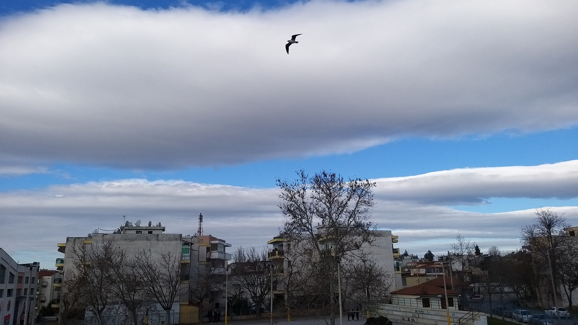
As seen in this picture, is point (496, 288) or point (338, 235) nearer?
point (338, 235)

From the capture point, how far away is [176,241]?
60.5 m

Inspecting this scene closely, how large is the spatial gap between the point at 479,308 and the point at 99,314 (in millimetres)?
38236

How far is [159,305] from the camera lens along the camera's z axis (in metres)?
55.8

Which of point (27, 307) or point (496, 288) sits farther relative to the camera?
point (496, 288)

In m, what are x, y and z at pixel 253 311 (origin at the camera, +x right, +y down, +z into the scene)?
(-4.70, 19.82, 60.50)

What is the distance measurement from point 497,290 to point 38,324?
235 ft

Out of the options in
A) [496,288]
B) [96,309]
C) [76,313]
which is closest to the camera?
[96,309]

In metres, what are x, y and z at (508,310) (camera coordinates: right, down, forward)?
(20.96, 14.19, 43.44)

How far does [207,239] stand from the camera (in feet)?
262

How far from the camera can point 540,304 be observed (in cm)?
6075

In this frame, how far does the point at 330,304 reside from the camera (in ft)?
113

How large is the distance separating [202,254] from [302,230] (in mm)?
36882

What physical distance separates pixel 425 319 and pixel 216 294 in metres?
34.6

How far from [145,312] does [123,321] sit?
6.08m

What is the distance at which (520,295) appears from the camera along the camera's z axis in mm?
69750

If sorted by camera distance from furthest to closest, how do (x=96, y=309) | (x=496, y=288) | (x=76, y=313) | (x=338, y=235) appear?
1. (x=496, y=288)
2. (x=76, y=313)
3. (x=96, y=309)
4. (x=338, y=235)

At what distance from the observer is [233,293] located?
64.1m

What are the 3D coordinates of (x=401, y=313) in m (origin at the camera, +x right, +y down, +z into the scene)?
(12.01, 16.09, 48.34)

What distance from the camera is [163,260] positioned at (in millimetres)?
59750

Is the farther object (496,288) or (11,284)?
(496,288)

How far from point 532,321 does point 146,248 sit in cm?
4497

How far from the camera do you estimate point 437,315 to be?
41.5 meters
